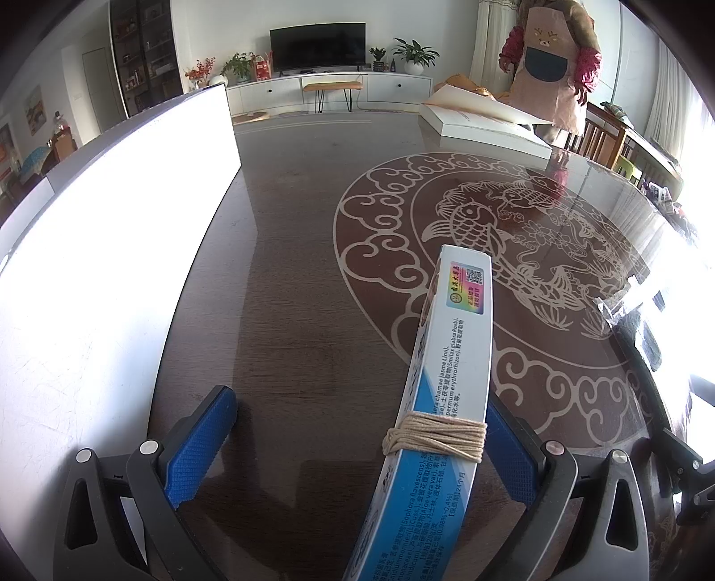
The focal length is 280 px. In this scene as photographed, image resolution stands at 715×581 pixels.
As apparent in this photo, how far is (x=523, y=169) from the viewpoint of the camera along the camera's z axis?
0.254 meters

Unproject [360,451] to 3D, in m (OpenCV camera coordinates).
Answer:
(0.004, 0.054, 0.096)

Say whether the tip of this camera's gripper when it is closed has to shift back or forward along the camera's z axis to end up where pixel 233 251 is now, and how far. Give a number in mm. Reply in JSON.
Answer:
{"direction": "forward", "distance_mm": 33}

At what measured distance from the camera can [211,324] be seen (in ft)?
0.430

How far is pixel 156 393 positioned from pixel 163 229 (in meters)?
0.087

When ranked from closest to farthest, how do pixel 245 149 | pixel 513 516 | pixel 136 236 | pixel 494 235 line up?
pixel 513 516 < pixel 136 236 < pixel 494 235 < pixel 245 149

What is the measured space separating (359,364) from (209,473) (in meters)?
0.082

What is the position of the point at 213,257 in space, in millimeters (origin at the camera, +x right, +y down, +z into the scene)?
(-89, -35, 162)

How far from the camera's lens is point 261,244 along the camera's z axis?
0.544 feet

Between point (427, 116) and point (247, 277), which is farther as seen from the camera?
point (427, 116)

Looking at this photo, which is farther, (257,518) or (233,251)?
(233,251)

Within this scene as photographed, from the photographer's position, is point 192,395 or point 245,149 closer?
point 192,395

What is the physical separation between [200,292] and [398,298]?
112 mm

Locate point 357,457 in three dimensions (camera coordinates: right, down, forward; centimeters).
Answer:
(0.3, 5.6, 9.5)

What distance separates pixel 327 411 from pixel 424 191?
0.182 meters

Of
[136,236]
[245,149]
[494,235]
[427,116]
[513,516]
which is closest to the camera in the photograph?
[513,516]

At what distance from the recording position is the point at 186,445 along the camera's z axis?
0.064m

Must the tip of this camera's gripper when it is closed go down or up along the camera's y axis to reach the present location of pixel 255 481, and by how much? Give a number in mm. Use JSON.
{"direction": "down", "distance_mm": 31}

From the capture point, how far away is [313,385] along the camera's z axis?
0.113 m

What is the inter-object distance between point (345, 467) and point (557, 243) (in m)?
0.215

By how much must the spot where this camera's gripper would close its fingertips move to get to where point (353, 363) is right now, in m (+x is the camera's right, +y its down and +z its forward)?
(0.002, -0.012, -0.012)

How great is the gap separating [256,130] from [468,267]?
0.382m

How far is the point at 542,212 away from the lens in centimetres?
19.7

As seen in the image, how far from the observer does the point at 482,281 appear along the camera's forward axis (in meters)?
0.101

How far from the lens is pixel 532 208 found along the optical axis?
7.79 inches

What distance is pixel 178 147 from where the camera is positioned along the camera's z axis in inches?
4.76

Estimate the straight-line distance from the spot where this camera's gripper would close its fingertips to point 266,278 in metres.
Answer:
0.073
